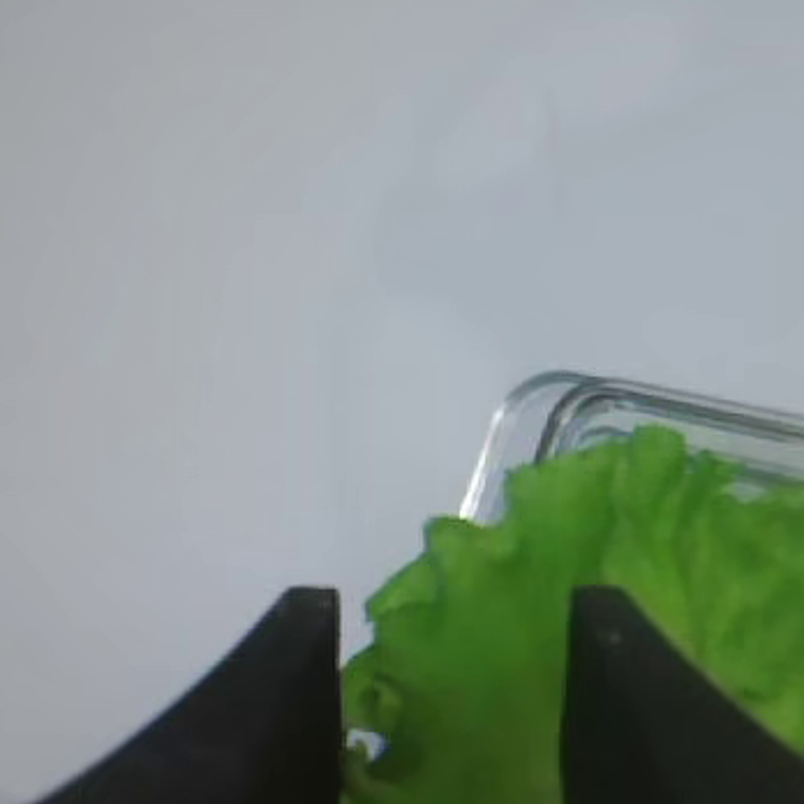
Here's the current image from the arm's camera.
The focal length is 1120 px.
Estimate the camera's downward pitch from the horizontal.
55°

